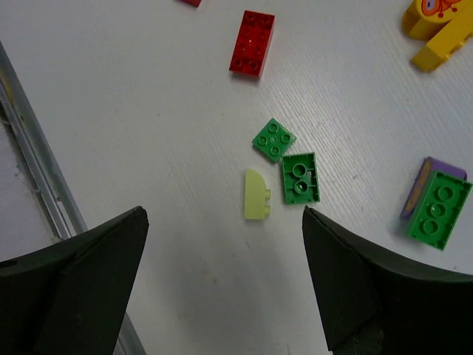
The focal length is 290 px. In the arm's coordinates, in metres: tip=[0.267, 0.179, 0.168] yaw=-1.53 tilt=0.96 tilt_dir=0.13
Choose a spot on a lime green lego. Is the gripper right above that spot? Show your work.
Lime green lego: at (256, 194)
Where the gripper would land: (246, 208)
Offset right in the picture ≈ 0.011 m
Offset up in the picture ≈ 0.014 m
Picture right, in the arm's axes = (cos(yaw), sin(yaw)) = (cos(-1.53), sin(-1.53)) = (0.041, -0.999)
Picture up, in the arm's axes = (-sin(yaw), cos(yaw)) = (0.999, 0.041)
Move = offset right * picture right + offset up * picture up = 0.011 * (0.041, -0.999) + 0.014 * (0.999, 0.041) = (0.014, -0.010) m
Goal = tip + move = (0.267, 0.179) + (0.014, -0.010) = (0.281, 0.169) m
Length of the move = sqrt(0.014^2 + (-0.010)^2) = 0.017 m
Lined up (within 0.02 m)? 0.017 < 0.02, so yes
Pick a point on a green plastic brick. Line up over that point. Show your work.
Green plastic brick: at (432, 221)
Where the gripper would land: (246, 208)
Offset right in the picture ≈ 0.165 m
Offset up in the picture ≈ -0.010 m
Picture right, in the arm's axes = (cos(yaw), sin(yaw)) = (cos(-1.53), sin(-1.53)) = (0.041, -0.999)
Picture up, in the arm's axes = (-sin(yaw), cos(yaw)) = (0.999, 0.041)
Move = offset right * picture right + offset up * picture up = 0.165 * (0.041, -0.999) + (-0.010) * (0.999, 0.041) = (-0.003, -0.165) m
Goal = tip + move = (0.267, 0.179) + (-0.003, -0.165) = (0.264, 0.014) m
Length of the move = sqrt((-0.003)^2 + (-0.165)^2) = 0.165 m
Lined up before the move (within 0.02 m)? 0.165 >= 0.02, so no
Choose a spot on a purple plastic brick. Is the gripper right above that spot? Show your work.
Purple plastic brick: at (431, 164)
Where the gripper would land: (246, 208)
Offset right in the picture ≈ 0.171 m
Offset up in the picture ≈ 0.041 m
Picture right, in the arm's axes = (cos(yaw), sin(yaw)) = (cos(-1.53), sin(-1.53)) = (0.041, -0.999)
Picture up, in the arm's axes = (-sin(yaw), cos(yaw)) = (0.999, 0.041)
Move = offset right * picture right + offset up * picture up = 0.171 * (0.041, -0.999) + 0.041 * (0.999, 0.041) = (0.048, -0.169) m
Goal = tip + move = (0.267, 0.179) + (0.048, -0.169) = (0.315, 0.010) m
Length of the move = sqrt(0.048^2 + (-0.169)^2) = 0.176 m
Lined up (within 0.02 m)? 0.176 >= 0.02, so no
